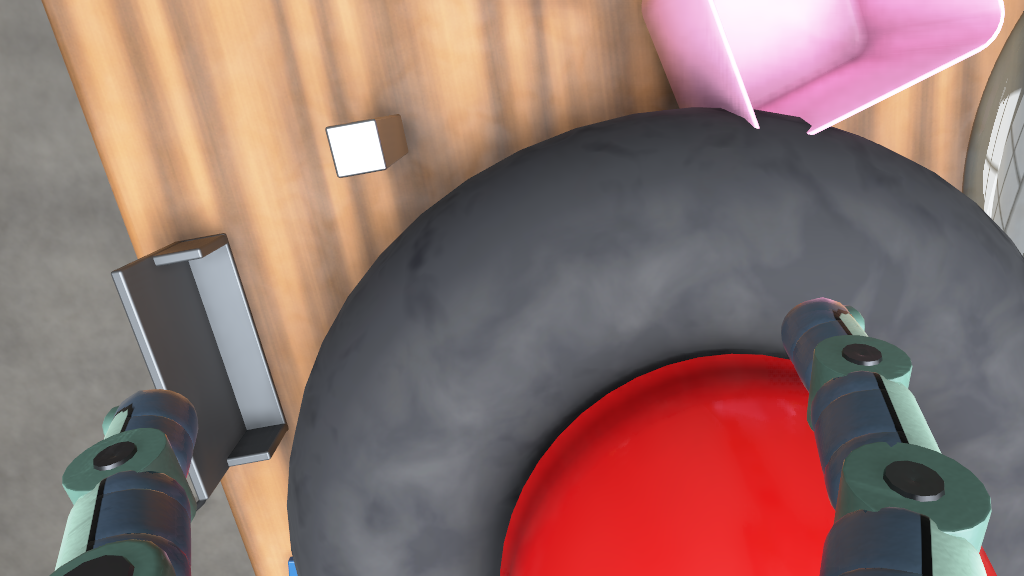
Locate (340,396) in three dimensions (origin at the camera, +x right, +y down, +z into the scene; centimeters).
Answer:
(-10.2, 6.5, 36.0)

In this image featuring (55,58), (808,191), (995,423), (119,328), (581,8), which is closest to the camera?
(808,191)

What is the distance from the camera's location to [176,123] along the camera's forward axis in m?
0.453

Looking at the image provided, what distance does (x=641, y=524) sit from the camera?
0.889 feet

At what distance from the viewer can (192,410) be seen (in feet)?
0.292

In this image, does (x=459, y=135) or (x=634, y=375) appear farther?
(x=459, y=135)

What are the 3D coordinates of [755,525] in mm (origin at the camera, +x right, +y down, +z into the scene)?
(101, 98, 250)

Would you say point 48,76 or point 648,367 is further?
point 48,76

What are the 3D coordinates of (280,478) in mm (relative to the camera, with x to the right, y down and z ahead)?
(-210, 173, 548)

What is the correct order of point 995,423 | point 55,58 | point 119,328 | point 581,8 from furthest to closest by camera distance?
point 119,328, point 55,58, point 581,8, point 995,423

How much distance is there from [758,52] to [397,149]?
11.07 inches

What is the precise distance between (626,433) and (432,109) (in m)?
0.286

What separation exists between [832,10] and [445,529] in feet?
1.504

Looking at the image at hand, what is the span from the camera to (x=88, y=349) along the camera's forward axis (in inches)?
51.69

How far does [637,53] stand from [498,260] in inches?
9.03

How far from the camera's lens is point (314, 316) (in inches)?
19.84

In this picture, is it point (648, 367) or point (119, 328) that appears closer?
point (648, 367)

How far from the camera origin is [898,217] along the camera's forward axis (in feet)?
1.088

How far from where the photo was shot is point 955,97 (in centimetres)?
47.9

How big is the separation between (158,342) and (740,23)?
479mm

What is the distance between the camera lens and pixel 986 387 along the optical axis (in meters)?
0.352

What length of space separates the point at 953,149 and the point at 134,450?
59.7 cm

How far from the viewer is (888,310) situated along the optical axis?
0.334 meters
